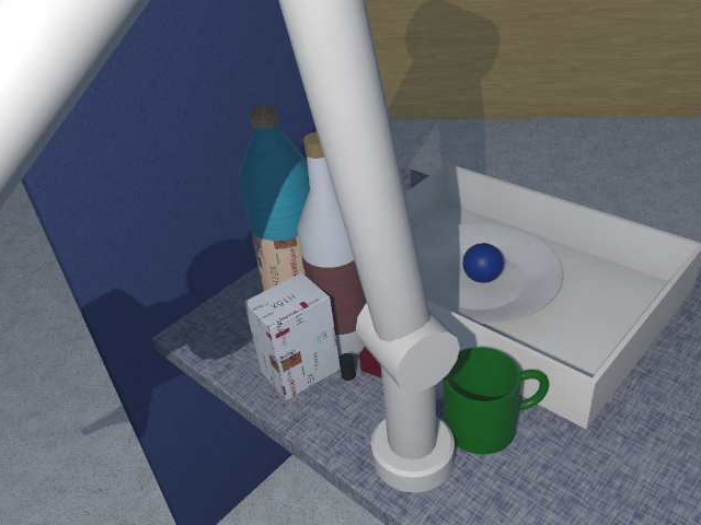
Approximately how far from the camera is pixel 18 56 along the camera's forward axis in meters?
0.271

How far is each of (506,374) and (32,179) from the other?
70.9 cm

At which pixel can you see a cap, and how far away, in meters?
(347, 366), 0.833 meters

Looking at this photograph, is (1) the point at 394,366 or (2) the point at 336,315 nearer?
(1) the point at 394,366

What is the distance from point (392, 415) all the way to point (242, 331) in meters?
0.332

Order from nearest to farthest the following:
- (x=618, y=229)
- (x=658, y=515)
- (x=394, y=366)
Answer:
(x=394, y=366)
(x=658, y=515)
(x=618, y=229)

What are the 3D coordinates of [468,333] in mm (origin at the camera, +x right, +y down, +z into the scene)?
(142, 85, 813)

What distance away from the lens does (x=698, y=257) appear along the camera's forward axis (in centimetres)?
87.7

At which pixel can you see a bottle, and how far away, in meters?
(274, 197), 0.799 meters

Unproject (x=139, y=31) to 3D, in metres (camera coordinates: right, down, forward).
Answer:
(-0.318, -0.350, 0.996)

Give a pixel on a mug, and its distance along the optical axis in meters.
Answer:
(486, 384), 0.787 meters

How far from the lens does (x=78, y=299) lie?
3.547ft

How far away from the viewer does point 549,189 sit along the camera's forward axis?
2621 millimetres

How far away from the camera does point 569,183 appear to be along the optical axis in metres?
2.644

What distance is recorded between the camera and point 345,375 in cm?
84.3

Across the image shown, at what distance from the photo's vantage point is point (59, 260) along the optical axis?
103.9cm

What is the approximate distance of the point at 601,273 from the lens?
96.4cm

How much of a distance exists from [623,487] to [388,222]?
1.342 feet

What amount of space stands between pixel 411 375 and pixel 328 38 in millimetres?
316

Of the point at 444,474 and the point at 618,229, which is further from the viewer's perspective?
the point at 618,229
